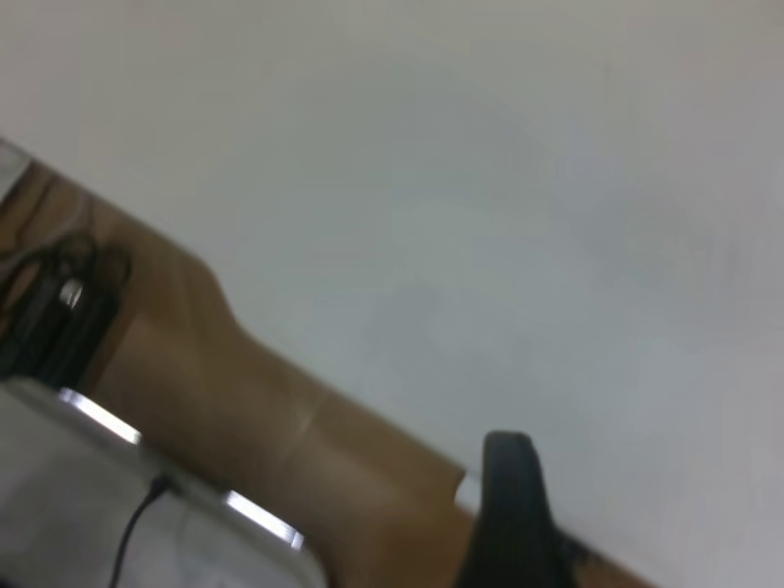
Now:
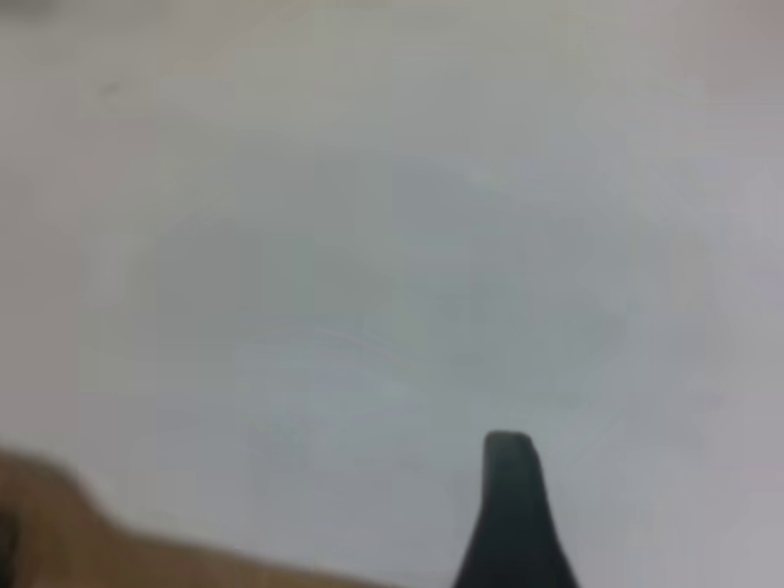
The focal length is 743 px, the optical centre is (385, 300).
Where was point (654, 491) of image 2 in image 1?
[740, 469]
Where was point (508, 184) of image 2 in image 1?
[700, 113]
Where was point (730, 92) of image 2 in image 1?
out of view
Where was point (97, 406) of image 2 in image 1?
[235, 233]
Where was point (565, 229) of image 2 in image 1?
[744, 180]
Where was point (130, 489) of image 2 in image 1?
[250, 319]
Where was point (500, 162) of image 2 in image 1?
[699, 86]
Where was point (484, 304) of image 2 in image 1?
[632, 237]
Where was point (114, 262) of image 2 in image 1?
[278, 94]
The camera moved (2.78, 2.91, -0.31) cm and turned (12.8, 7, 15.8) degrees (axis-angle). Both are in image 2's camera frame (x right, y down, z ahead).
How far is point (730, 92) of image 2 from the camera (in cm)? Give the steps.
Same point in image 1: out of view, so can't triangulate
Depth by eye ≈ 54.1 cm
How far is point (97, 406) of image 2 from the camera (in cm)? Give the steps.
Same point in image 1: (235, 233)
Lens distortion: small
With the camera's turn undone = (235, 233) rotated by (-12.8, -7, -15.8) degrees = (146, 457)
Parallax in y = 457 − 406 = 51 px
Pixels from centre = 457 − 300 = 157 px
Depth = (focal length × move down − pixels from centre × move ahead) / parallax = (743 × 2.91 − 157 × (-0.31)) / 51 = (2162.13 − (-48.67)) / 51 = 2210.8 / 51 = 43.3 cm
